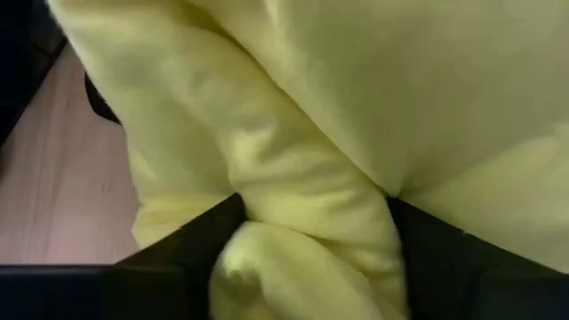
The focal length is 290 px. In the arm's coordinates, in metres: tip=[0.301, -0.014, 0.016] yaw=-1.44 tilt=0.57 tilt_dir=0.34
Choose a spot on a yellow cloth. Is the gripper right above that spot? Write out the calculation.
Yellow cloth: at (306, 209)
Where the gripper would land: (313, 212)
Error right in the picture: about -0.001 m
Error up in the picture: about -0.001 m
Picture right, in the arm's axes = (cos(yaw), sin(yaw)) = (cos(-1.44), sin(-1.44)) = (0.130, -0.991)
Picture up, in the arm's axes = (-sin(yaw), cos(yaw)) = (0.991, 0.130)
Move = error right * picture right + error up * picture up = -0.001 * (0.130, -0.991) + (-0.001) * (0.991, 0.130) = (-0.001, 0.001) m
Goal = tip + move = (0.301, -0.014) + (-0.001, 0.001) = (0.300, -0.013) m
Length of the move = sqrt((-0.001)^2 + 0.001^2) = 0.001 m
Lined up (within 0.02 m)? 0.001 < 0.02, so yes
